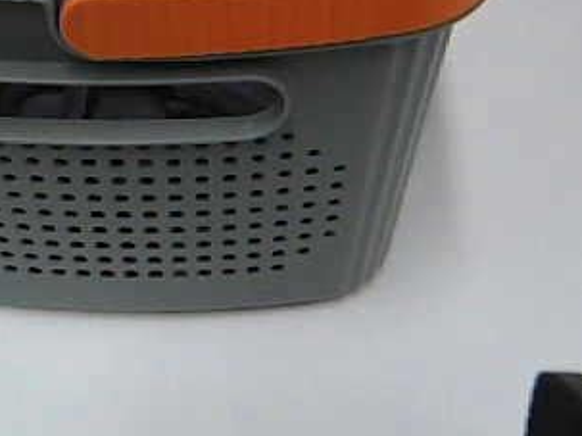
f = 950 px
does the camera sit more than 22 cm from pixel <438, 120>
yep
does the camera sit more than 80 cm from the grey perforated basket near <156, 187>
nope
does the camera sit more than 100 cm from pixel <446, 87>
nope
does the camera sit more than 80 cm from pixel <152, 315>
nope
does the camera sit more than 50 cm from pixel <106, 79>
nope
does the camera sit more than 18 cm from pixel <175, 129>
yep
